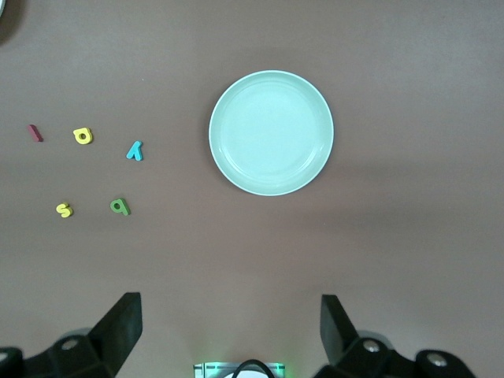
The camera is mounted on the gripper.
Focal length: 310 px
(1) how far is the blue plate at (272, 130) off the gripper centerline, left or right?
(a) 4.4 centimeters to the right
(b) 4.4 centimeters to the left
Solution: a
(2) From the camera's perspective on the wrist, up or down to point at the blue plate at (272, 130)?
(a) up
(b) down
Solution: a
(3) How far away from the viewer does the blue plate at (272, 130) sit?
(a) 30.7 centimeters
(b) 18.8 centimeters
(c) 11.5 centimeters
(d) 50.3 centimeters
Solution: d
